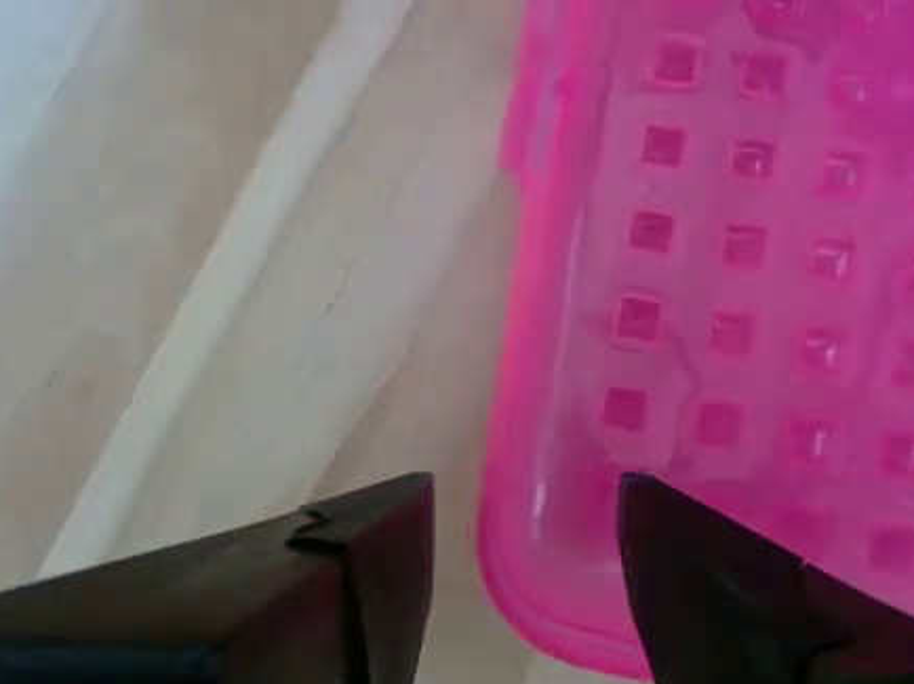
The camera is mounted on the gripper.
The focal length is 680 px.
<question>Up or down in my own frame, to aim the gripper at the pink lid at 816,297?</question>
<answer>up</answer>
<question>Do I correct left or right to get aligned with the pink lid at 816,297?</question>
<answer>right</answer>
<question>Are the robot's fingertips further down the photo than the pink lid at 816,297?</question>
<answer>yes</answer>
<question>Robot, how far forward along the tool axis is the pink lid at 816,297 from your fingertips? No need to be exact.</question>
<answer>approx. 0.03 m</answer>
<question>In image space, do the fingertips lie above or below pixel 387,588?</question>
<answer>above</answer>
